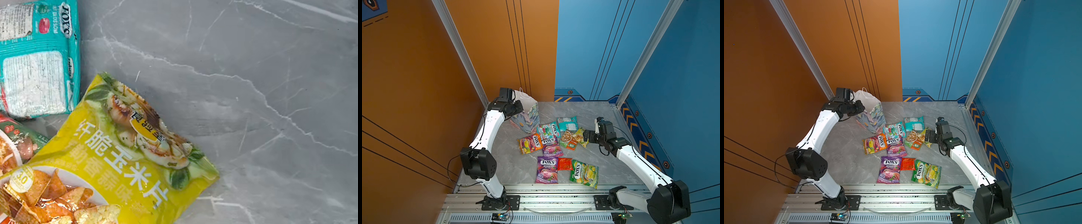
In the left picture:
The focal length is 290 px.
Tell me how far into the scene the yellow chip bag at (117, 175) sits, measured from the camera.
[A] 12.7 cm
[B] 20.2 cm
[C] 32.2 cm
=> B
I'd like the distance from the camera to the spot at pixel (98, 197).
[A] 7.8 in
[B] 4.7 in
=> A
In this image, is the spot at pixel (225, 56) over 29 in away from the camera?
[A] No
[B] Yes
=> A
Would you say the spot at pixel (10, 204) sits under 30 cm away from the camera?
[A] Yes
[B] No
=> A
